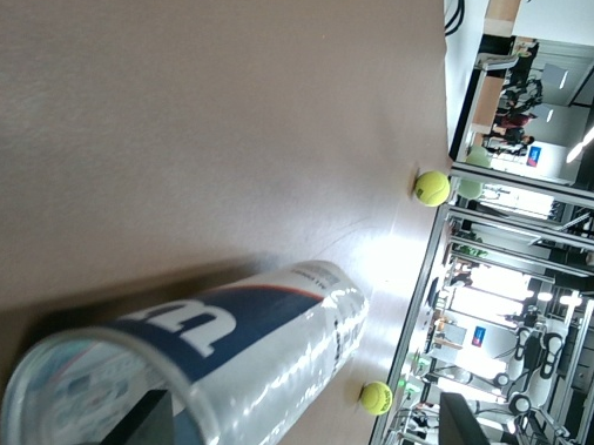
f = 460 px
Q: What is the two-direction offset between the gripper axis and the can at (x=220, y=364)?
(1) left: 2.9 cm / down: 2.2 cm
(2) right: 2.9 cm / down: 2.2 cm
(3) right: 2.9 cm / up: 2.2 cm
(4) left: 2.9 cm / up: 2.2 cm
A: 4
